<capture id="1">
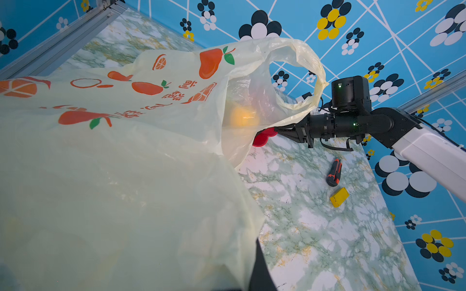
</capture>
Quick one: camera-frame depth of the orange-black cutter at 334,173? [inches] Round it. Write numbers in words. Twenty-three inches.
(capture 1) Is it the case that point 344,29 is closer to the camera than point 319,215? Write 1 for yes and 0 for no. 0
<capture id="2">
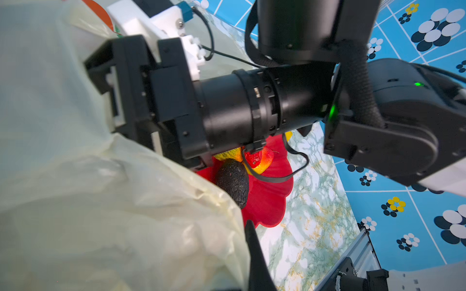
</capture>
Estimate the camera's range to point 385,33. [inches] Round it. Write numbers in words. Twenty-four inches.
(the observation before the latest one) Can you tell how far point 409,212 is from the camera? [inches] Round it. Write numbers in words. Twenty-six inches.
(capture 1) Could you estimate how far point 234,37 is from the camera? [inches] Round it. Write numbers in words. Twenty-three inches.
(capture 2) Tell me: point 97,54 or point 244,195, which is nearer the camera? Point 97,54.
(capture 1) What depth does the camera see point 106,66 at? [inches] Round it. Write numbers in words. Fourteen inches.
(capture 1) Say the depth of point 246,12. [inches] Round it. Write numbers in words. Twenty inches.
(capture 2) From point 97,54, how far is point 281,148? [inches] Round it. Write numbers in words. Fourteen inches.
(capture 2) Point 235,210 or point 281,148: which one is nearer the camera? Point 235,210.
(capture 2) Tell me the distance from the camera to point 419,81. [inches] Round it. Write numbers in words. Four inches.
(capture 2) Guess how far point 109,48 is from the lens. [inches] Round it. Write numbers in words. Three inches.
